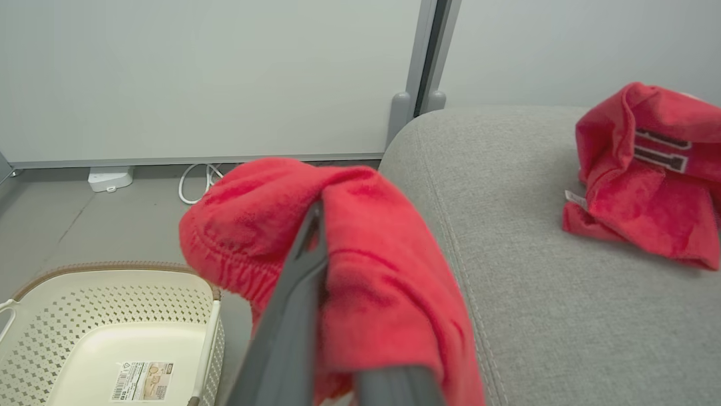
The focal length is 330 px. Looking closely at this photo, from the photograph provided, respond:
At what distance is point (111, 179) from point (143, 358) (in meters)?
0.48

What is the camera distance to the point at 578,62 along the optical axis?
27.58 inches

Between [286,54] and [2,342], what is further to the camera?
[286,54]

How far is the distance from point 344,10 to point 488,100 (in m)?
0.38

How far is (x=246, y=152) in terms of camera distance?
30.02 inches

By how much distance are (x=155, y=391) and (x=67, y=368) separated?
15.2cm

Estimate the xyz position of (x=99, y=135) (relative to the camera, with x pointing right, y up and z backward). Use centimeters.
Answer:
(-58.9, 15.1, -67.7)

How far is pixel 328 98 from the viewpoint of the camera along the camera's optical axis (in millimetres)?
692

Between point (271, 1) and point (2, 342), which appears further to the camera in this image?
point (271, 1)

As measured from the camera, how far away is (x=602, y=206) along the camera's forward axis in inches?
9.73

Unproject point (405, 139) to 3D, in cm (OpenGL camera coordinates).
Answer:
(6.0, 8.7, -44.8)

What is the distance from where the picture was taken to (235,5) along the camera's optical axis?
0.54m

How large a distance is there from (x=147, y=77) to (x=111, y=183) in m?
0.32

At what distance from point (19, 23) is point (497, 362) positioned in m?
0.87

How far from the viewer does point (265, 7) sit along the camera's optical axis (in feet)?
1.81

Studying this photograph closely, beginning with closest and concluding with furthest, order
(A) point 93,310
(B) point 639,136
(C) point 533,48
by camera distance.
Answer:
(B) point 639,136 → (A) point 93,310 → (C) point 533,48

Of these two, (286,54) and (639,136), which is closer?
(639,136)

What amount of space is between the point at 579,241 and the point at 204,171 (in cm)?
82.7

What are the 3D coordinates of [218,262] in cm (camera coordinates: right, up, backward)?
(-4.5, -1.9, -10.1)

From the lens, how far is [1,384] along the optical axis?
36.5 centimetres

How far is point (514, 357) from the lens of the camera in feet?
0.72

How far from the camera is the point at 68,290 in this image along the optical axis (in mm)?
451

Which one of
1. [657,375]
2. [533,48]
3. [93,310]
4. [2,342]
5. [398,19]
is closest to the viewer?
[657,375]
